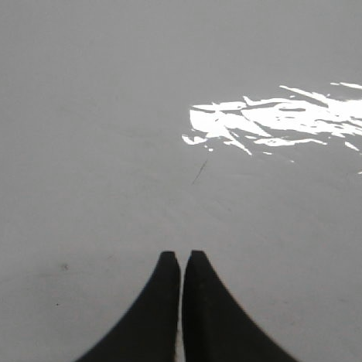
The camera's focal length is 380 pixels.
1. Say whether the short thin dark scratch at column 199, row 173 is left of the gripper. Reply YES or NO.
NO
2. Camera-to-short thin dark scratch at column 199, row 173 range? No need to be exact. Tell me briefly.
21 cm or so.
